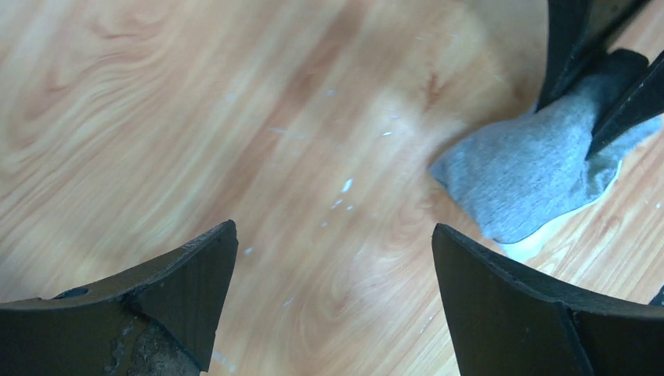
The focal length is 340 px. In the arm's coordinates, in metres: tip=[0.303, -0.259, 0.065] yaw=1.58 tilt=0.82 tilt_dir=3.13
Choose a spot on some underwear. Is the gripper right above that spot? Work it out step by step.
Underwear: pixel (532, 168)
Spot straight below the gripper: (332, 214)
Offset right in the picture ~ 0.094 m
Offset up in the picture ~ 0.029 m
Picture right, in the arm's axes = (cos(yaw), sin(yaw)) = (cos(1.58), sin(1.58)) = (-0.009, 1.000)
Picture up, in the arm's axes = (-sin(yaw), cos(yaw)) = (-1.000, -0.009)
Move = offset right * picture right + offset up * picture up = 0.094 * (-0.009, 1.000) + 0.029 * (-1.000, -0.009) = (-0.030, 0.094) m
Goal = tip + move = (0.303, -0.259) + (-0.030, 0.094) = (0.273, -0.165) m
Distance to move = sqrt((-0.030)**2 + 0.094**2) = 0.099 m
Lined up (within 0.02 m)? 0.099 >= 0.02, so no
